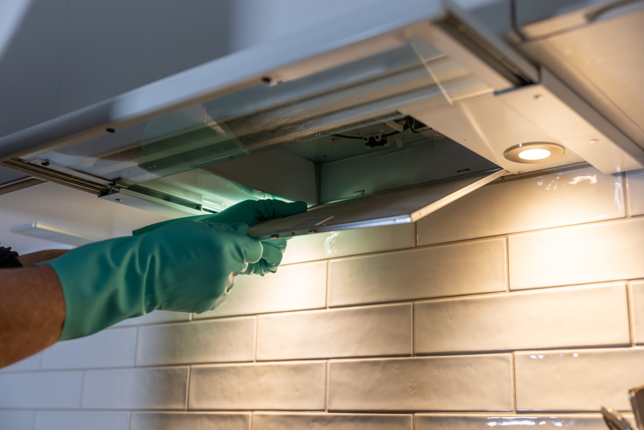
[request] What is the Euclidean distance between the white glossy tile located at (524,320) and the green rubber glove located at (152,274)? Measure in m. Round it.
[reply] 0.44
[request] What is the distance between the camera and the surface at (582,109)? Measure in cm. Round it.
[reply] 83
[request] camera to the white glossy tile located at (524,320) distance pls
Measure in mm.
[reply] 1003
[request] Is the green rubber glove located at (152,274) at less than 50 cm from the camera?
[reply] Nope.
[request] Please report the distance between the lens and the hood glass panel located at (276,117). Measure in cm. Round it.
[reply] 89
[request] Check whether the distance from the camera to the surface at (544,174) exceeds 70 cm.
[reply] Yep.
